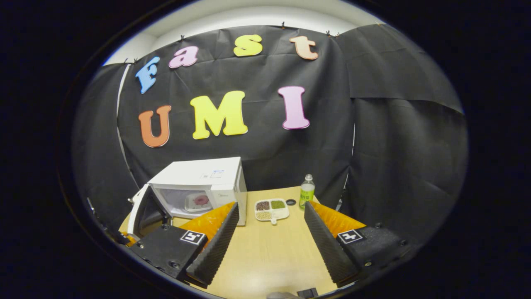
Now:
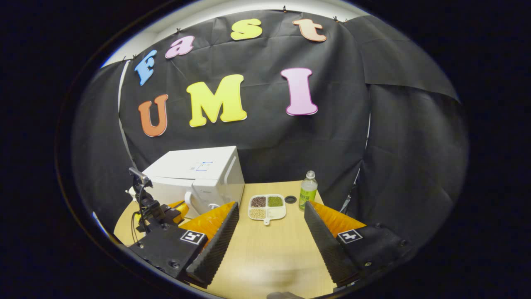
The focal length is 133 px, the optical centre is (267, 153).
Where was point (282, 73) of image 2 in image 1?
[279, 91]
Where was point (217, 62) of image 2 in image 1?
[220, 77]
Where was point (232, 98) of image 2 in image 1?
[234, 113]
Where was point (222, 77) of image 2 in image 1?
[225, 93]
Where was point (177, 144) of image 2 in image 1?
[179, 155]
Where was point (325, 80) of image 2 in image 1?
[316, 96]
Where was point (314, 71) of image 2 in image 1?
[307, 88]
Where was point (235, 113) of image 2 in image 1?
[237, 127]
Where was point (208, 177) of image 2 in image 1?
[224, 182]
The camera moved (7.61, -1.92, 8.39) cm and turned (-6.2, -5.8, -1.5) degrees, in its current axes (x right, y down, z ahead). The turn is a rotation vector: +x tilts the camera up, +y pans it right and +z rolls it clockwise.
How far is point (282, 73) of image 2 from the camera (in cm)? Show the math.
In image 1: (279, 91)
Lens distortion: too large to triangulate
Estimated depth ≈ 57.8 cm
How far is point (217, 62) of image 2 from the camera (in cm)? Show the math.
In image 1: (220, 77)
Lens distortion: too large to triangulate
Estimated depth ≈ 54.8 cm
